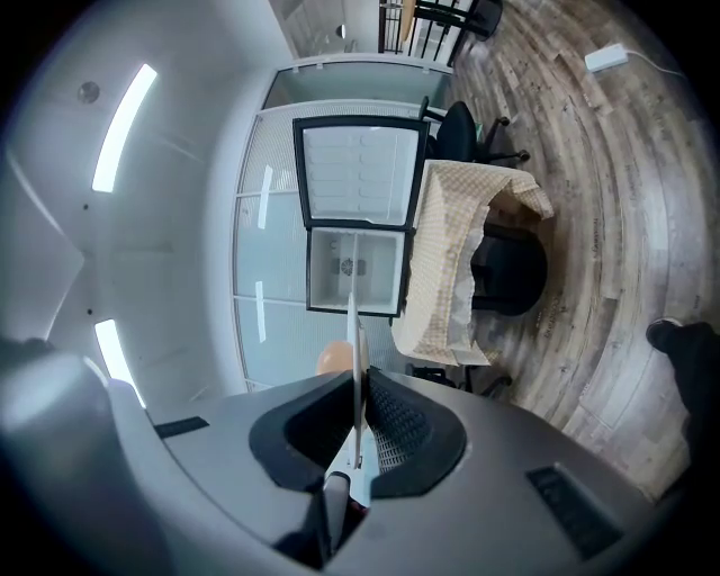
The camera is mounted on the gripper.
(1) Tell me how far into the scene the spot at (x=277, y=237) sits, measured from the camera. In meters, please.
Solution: roughly 1.533 meters
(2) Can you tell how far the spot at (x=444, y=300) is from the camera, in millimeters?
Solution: roughly 451 millimeters
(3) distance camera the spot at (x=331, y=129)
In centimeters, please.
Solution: roughly 43.7 centimeters
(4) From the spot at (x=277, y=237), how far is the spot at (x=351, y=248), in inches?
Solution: roughly 39.1 inches
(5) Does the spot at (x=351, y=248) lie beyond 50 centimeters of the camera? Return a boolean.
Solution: true
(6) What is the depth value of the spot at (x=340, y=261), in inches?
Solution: roughly 38.0 inches
